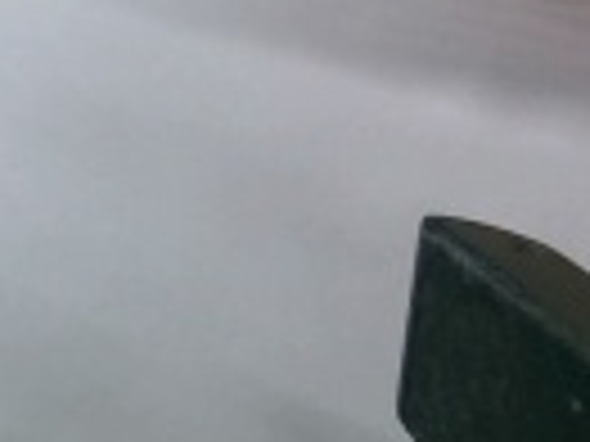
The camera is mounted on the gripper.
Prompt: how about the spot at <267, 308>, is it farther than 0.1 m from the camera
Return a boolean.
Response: true

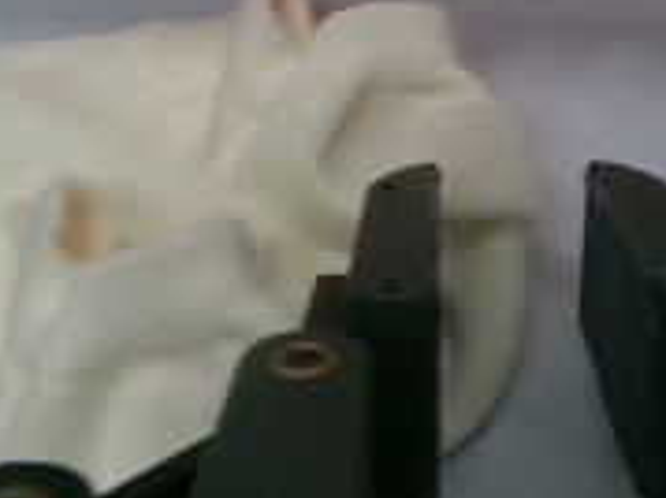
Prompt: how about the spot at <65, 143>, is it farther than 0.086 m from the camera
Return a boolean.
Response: true

